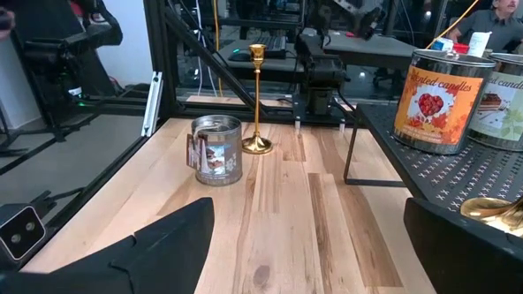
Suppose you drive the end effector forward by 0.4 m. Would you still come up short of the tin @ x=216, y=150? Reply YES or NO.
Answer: NO
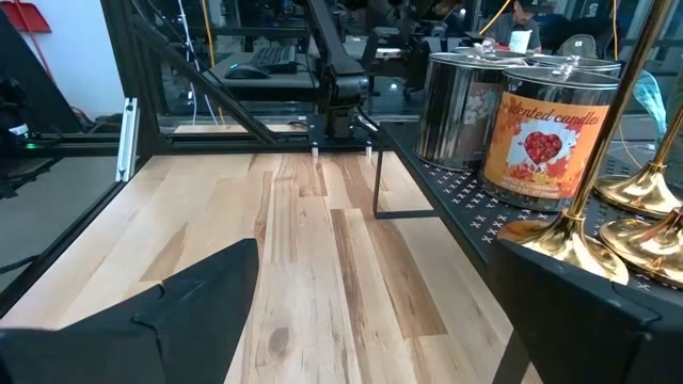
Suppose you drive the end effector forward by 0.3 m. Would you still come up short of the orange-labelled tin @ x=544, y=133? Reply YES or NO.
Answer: NO
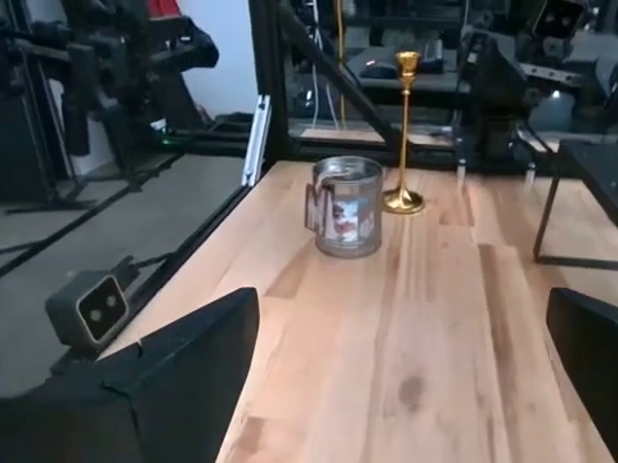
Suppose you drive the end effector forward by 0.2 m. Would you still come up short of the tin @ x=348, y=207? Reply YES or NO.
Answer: YES
